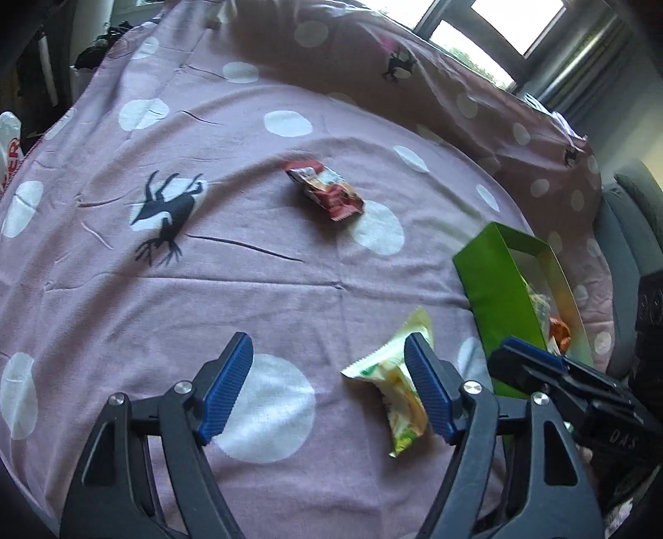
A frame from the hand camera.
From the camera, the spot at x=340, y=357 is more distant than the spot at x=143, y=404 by 0.113 metres.
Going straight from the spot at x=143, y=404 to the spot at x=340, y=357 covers 0.134 metres.
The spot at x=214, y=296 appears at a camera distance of 0.161 metres.
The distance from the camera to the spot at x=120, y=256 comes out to 0.130 metres.
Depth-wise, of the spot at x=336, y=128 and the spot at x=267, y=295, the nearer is the spot at x=267, y=295.
